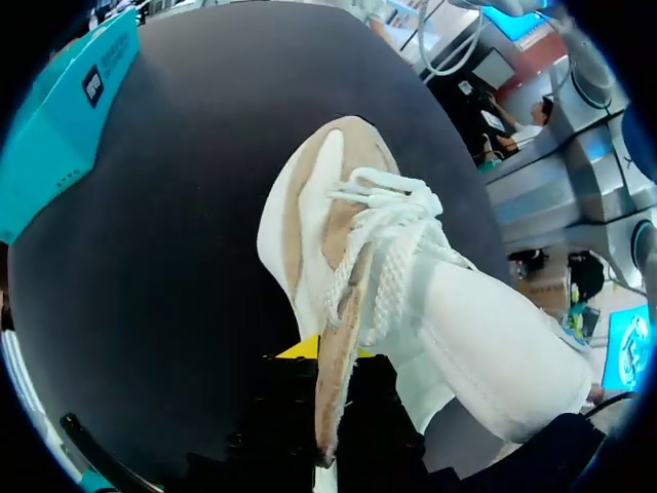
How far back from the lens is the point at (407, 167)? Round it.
27 centimetres
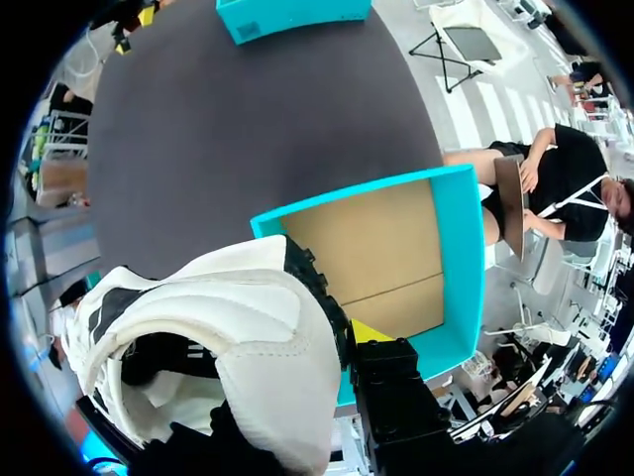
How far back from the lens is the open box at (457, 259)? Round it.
33 centimetres
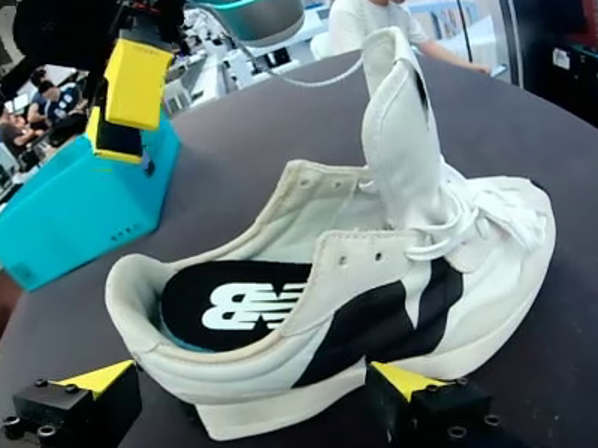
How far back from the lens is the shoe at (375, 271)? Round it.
12 centimetres
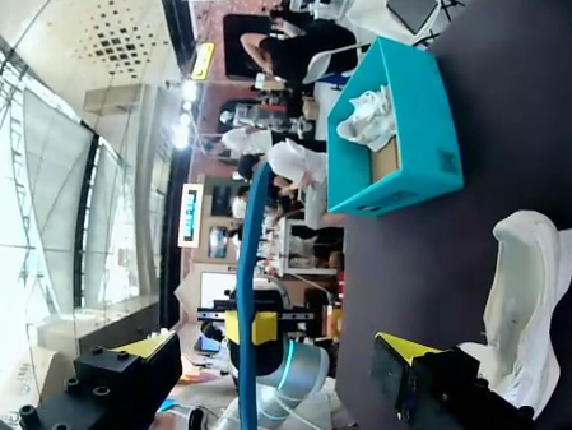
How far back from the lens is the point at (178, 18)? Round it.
440 centimetres
